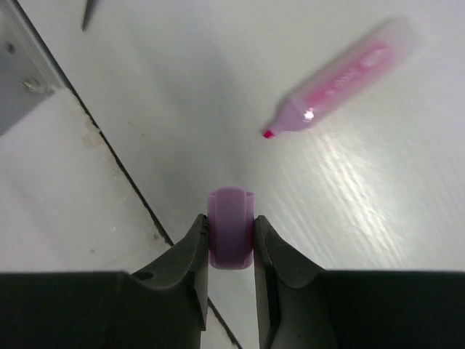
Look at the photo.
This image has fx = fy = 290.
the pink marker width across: 26 mm
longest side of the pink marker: 107 mm
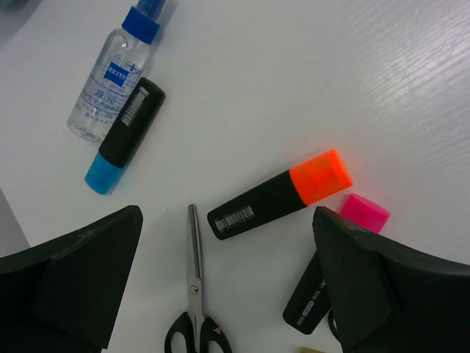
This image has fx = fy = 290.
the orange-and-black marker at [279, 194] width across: 26 mm
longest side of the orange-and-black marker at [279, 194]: 103 mm
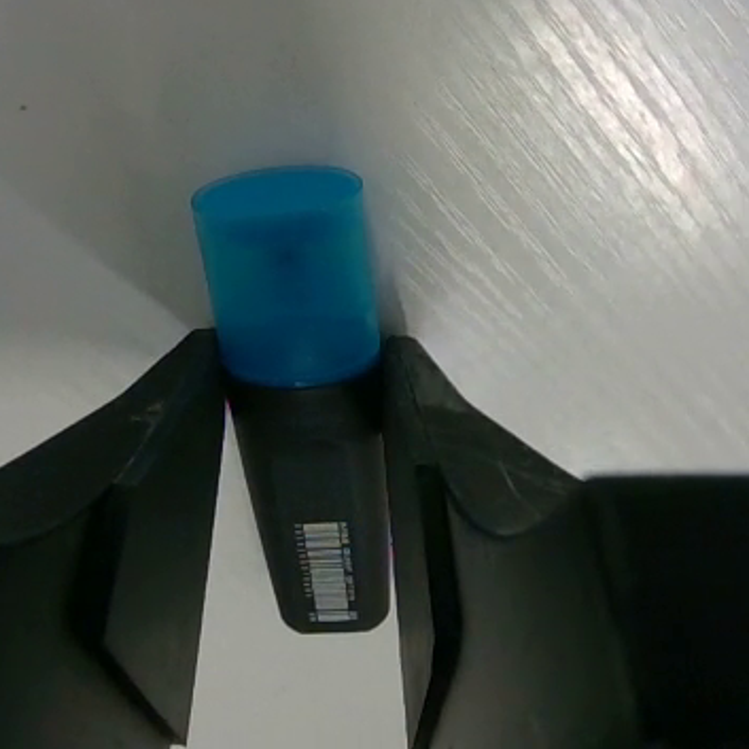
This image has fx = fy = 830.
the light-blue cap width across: 26 mm
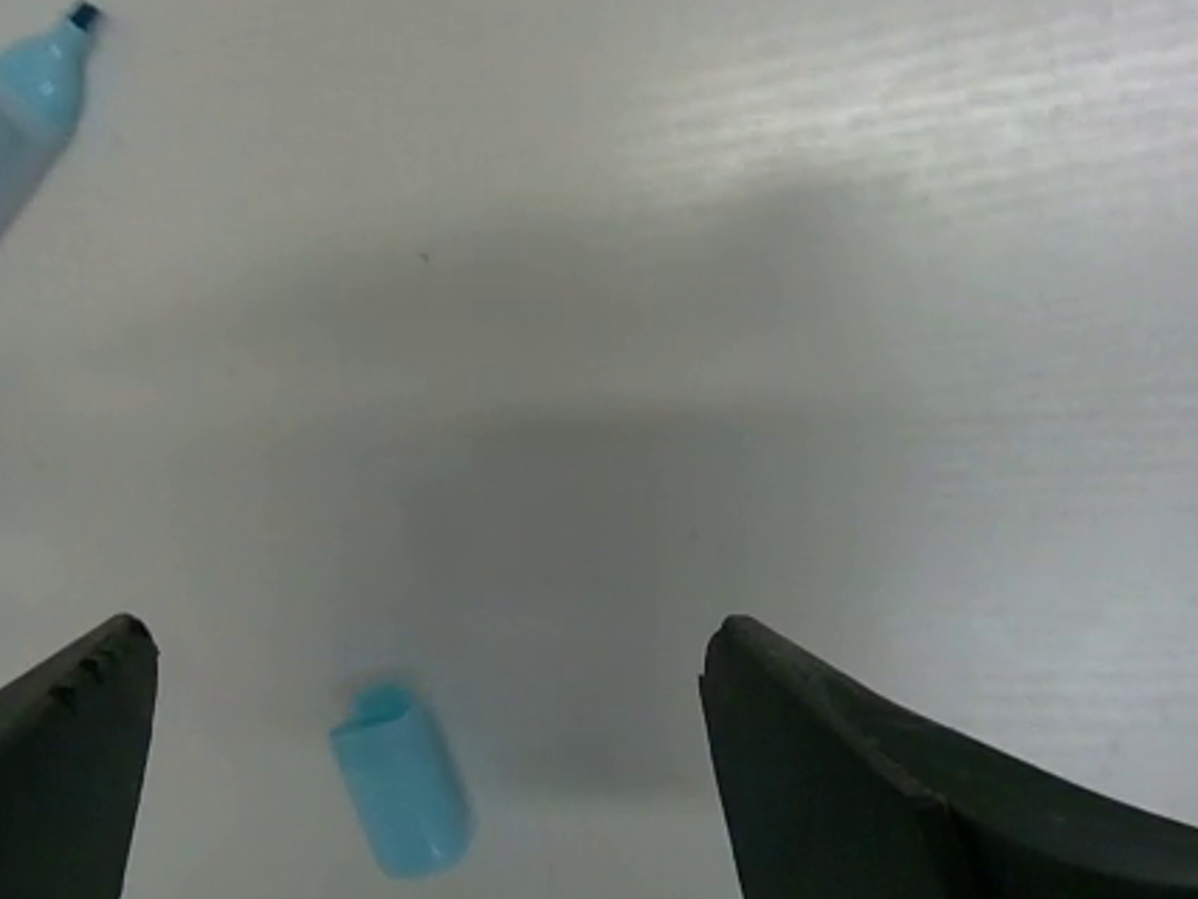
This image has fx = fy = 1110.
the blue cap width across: 25 mm
